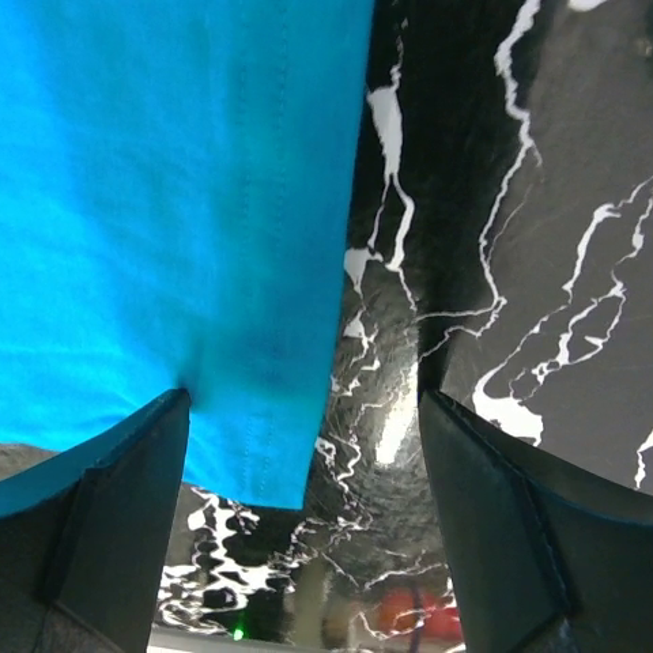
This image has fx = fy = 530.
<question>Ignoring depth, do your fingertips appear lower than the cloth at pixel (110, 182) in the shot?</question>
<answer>Yes.</answer>
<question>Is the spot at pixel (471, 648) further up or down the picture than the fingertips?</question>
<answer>In the picture, the spot at pixel (471, 648) appears further down.</answer>
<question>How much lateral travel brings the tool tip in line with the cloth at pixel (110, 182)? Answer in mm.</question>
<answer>My estimate is 38 mm left.</answer>
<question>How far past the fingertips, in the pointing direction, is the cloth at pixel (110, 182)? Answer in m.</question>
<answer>0.012 m in the pointing direction.</answer>
